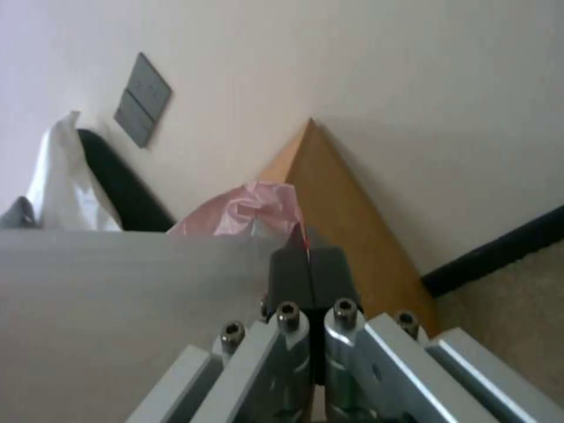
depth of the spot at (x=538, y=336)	48.2 cm
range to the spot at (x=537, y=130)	47.0 cm
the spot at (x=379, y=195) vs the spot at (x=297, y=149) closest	the spot at (x=297, y=149)
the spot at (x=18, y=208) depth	63.0 cm
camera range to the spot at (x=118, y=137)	74.8 cm
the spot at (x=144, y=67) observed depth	63.0 cm
